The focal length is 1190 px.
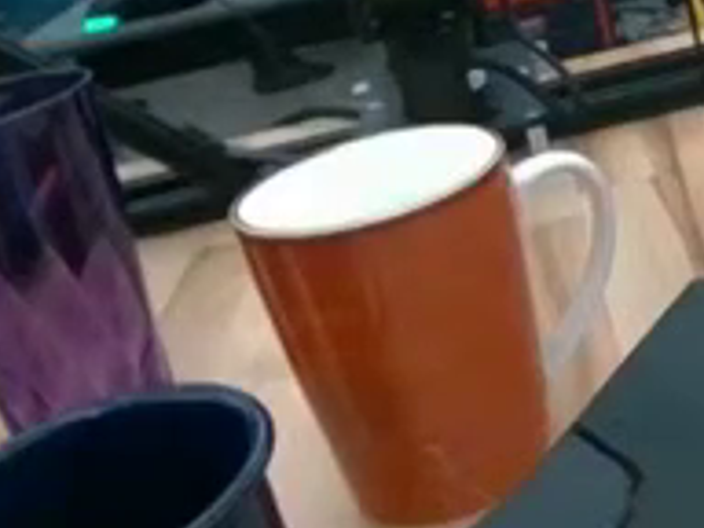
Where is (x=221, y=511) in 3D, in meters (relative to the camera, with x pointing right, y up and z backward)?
(-0.028, -0.057, -0.301)

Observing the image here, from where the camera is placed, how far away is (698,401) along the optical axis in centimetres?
7.8

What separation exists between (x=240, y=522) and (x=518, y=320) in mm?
142

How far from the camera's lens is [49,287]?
19.31 inches

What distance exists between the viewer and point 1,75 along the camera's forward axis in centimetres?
78.2

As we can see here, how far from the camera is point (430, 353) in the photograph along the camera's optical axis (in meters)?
0.40

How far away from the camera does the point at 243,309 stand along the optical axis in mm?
650

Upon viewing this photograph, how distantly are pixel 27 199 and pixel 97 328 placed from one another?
0.06 metres

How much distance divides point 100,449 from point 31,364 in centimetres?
14.0

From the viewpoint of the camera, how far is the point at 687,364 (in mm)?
83

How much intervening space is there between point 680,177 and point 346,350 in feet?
1.00

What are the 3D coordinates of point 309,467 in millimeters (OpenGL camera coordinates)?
(-13, -78, -491)

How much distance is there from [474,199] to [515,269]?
3.8 centimetres

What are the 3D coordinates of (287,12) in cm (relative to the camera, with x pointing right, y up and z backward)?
(-5.5, 23.2, -112.4)

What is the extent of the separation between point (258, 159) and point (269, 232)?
41.0 cm

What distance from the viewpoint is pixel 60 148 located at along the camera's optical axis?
1.596ft

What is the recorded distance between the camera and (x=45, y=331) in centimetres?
49.5

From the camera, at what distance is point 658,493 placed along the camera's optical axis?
66 millimetres
